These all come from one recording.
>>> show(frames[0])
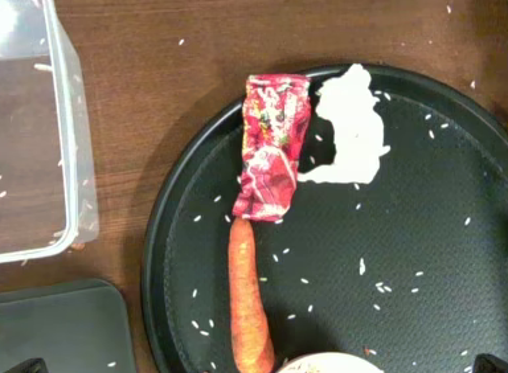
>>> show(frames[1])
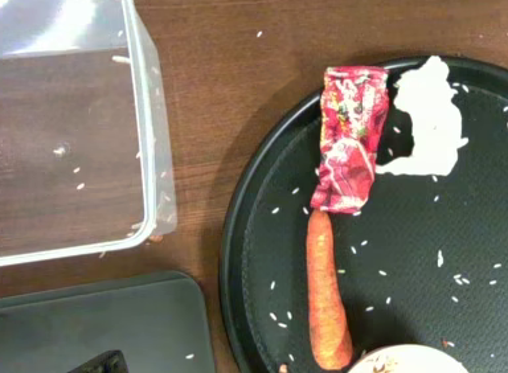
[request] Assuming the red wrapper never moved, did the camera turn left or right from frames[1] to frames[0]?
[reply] Right
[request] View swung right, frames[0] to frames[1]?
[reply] No
